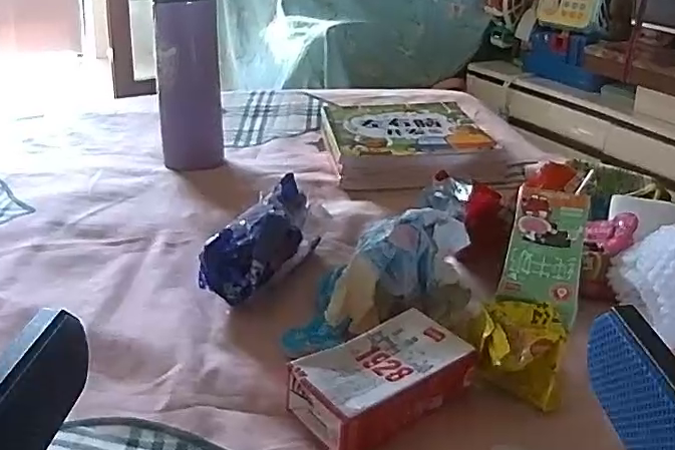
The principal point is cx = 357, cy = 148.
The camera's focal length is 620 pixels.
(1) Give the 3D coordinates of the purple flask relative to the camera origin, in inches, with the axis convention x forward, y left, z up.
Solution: 21.9, 5.1, 2.4
